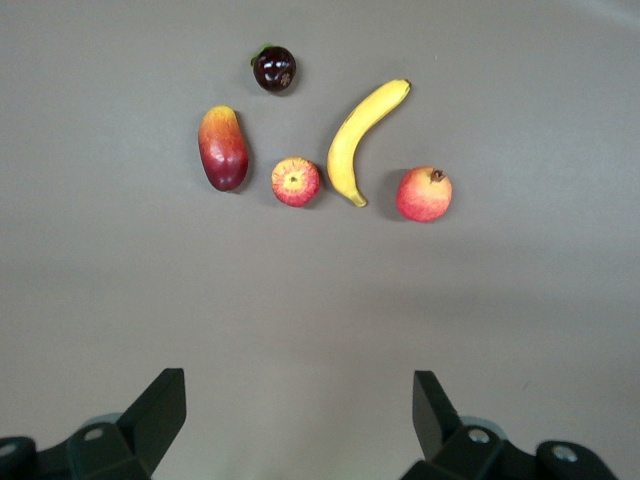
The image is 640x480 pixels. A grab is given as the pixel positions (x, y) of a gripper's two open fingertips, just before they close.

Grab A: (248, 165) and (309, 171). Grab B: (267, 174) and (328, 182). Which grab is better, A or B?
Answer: B

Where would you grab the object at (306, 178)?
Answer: [[293, 212], [301, 151]]

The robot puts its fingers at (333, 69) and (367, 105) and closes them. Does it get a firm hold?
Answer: No

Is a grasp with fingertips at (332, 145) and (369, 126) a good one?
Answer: No

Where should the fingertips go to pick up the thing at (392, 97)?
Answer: [[331, 129], [369, 142]]

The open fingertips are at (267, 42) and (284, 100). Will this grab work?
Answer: Yes

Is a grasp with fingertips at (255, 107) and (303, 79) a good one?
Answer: No

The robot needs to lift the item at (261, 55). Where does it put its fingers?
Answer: [[251, 85], [300, 57]]

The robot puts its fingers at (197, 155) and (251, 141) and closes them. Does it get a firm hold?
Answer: Yes

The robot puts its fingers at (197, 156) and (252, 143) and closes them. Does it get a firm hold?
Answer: Yes

